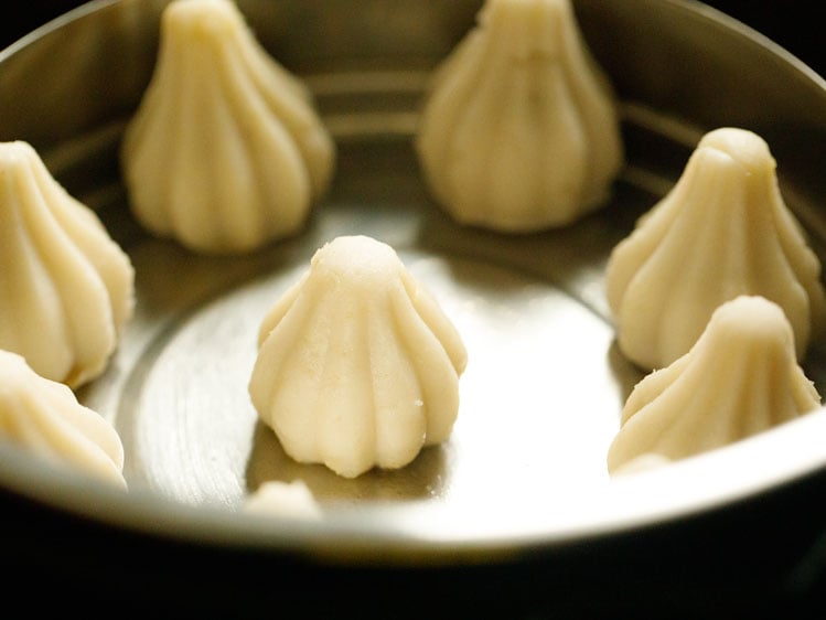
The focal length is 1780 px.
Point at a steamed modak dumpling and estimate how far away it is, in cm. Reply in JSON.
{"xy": [357, 362], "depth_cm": 34.0}
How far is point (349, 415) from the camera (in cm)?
34.1
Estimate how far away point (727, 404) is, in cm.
31.8
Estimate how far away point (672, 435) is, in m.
0.325
